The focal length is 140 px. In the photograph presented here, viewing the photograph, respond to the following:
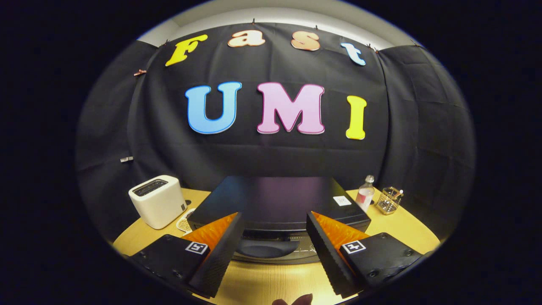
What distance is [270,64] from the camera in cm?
60.6

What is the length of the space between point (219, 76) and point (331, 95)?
65.1 cm

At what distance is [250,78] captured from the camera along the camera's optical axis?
62.3 centimetres

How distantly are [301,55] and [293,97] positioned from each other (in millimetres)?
350

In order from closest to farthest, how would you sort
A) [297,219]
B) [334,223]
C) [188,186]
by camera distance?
[334,223] → [297,219] → [188,186]

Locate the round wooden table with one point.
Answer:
[271,283]

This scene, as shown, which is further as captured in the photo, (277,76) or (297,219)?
(277,76)

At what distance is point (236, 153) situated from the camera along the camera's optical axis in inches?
28.49

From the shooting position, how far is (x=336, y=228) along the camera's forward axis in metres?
0.097

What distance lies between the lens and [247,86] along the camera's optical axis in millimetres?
635

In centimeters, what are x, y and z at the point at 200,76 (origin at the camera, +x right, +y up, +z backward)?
(-43.5, 55.0, -58.4)

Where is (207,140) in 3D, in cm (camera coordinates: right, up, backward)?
(-37.0, 11.3, -69.0)

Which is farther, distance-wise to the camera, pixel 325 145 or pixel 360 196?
pixel 325 145

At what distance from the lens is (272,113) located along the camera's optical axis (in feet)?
2.239

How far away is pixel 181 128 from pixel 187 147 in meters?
0.131

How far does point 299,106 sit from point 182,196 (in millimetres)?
725

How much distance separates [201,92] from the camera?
0.615 m

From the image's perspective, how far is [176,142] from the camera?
2.194 ft
